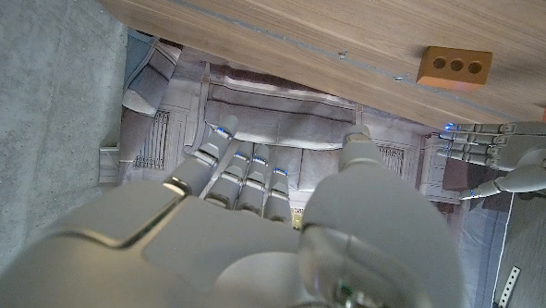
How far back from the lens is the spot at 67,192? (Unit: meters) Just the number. 0.625
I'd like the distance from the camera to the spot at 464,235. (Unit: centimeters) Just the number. 82.8
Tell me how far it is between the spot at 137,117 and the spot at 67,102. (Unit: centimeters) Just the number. 15.5
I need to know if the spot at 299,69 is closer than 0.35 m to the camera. no
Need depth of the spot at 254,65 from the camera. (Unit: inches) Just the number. 28.6
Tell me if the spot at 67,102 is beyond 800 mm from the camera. no
